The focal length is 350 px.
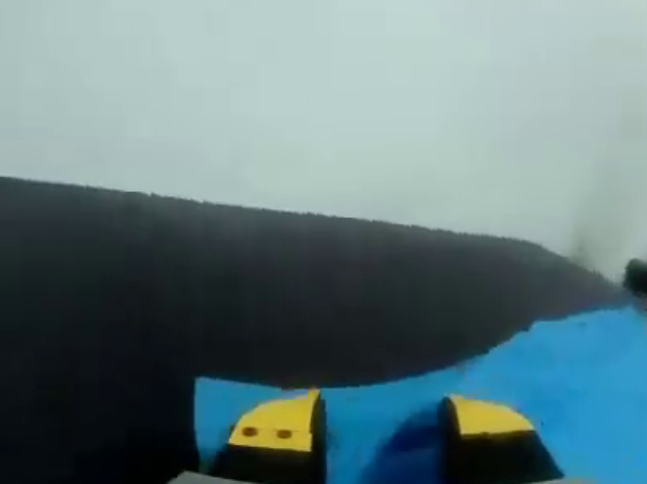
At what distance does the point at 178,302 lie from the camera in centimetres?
18.3

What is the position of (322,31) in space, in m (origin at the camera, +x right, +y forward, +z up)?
(-0.012, 0.358, 0.251)

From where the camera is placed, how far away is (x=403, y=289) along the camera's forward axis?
26.3 centimetres

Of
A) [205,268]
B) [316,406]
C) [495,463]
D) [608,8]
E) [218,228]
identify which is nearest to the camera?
[495,463]

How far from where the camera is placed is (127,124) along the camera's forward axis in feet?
1.095

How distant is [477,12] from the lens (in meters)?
0.392

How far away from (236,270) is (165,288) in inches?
2.30

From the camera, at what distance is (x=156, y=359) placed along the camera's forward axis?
0.138 metres

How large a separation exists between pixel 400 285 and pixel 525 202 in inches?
17.81

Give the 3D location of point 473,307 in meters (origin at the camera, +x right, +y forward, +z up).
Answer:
(0.119, 0.252, -0.053)

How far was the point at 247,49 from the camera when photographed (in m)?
0.344

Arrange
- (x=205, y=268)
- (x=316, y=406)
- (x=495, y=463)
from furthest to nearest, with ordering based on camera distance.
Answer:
(x=205, y=268) > (x=316, y=406) > (x=495, y=463)

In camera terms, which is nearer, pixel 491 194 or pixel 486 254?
pixel 486 254

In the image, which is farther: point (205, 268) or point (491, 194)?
point (491, 194)

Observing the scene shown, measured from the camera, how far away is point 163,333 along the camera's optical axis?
15.5 cm

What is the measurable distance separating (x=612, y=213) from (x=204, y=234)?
3.250 feet

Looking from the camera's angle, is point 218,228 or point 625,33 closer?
point 218,228

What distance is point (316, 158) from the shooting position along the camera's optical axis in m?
0.422

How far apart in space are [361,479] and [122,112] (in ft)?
1.331

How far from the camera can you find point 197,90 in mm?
346

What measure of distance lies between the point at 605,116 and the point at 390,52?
1.906 feet

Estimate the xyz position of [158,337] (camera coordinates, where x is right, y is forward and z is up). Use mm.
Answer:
(-83, 151, -45)
